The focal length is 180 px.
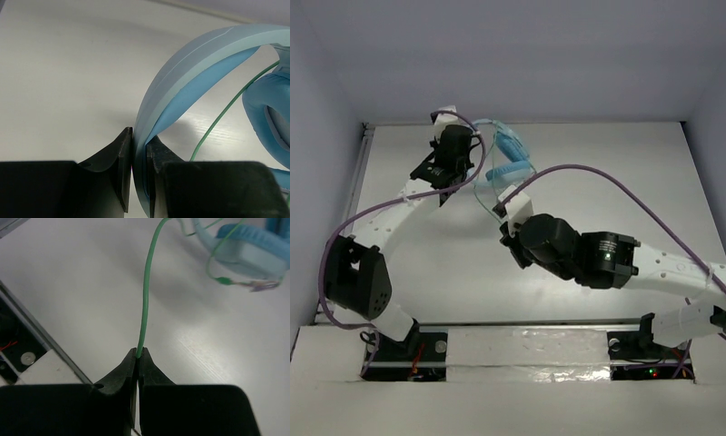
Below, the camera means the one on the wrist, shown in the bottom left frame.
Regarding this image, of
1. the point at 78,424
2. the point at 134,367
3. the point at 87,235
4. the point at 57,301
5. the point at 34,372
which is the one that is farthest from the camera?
the point at 87,235

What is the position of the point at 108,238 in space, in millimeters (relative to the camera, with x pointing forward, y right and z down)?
(470, -100, -235)

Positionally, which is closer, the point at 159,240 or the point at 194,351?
the point at 194,351

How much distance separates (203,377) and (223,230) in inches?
11.59

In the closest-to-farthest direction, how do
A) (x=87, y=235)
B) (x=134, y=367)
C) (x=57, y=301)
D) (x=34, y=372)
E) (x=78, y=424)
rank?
1. (x=78, y=424)
2. (x=134, y=367)
3. (x=34, y=372)
4. (x=57, y=301)
5. (x=87, y=235)

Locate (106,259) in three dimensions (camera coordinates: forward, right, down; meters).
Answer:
(0.457, -0.102, -0.176)

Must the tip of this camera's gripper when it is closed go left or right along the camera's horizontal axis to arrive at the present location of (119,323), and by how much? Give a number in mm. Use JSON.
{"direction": "left", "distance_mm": 56}

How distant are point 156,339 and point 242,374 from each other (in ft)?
0.709

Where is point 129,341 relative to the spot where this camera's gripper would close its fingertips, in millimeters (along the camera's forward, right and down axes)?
(267, -33, 12)

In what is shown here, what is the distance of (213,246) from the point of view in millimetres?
283

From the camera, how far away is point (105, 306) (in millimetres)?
431

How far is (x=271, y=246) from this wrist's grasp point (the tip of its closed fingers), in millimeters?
244

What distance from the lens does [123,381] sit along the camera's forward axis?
78 millimetres

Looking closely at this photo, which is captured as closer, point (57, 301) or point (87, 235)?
point (57, 301)

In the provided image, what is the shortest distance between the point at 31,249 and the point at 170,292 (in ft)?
1.214

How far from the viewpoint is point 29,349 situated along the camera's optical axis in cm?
39.9

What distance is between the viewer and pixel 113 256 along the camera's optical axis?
460mm

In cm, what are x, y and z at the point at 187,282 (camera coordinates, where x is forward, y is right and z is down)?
(45.5, 10.4, -11.7)

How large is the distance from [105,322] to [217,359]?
0.278 metres

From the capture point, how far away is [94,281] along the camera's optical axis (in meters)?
0.443

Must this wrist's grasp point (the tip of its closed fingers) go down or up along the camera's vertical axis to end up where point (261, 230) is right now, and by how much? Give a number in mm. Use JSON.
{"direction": "up", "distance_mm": 154}

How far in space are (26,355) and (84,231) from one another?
34.3 centimetres

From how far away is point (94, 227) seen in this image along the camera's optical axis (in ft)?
1.559

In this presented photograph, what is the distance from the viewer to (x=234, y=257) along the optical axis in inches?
10.48

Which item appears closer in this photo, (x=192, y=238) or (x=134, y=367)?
(x=134, y=367)

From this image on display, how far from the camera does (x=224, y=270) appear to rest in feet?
1.531

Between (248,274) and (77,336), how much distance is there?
36.7 cm
